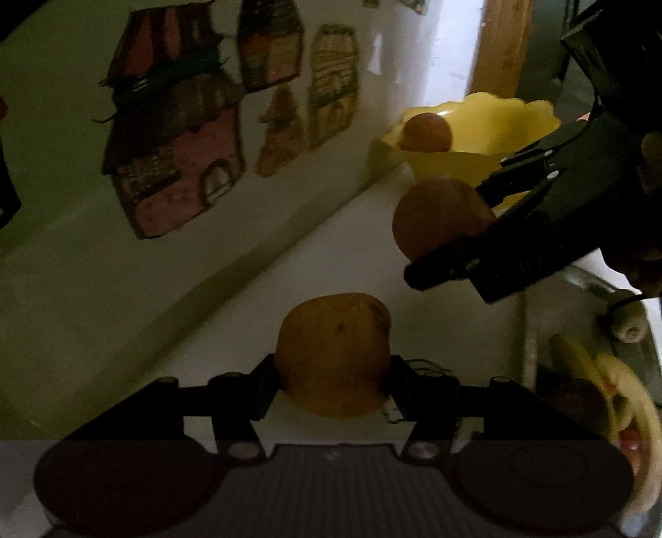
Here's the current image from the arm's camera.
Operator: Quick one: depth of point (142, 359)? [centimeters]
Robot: About 14.8 centimeters from the camera.
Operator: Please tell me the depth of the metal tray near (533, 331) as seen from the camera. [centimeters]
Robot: The depth is 20.6 centimeters.
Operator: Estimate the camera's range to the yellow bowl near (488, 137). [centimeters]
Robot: Roughly 35.3 centimeters.
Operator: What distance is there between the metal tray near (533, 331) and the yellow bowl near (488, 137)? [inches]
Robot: That's roughly 11.5 inches.
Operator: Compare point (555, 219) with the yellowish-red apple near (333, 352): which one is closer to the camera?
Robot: Going with point (555, 219).
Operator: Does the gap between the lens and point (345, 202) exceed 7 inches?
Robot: Yes.
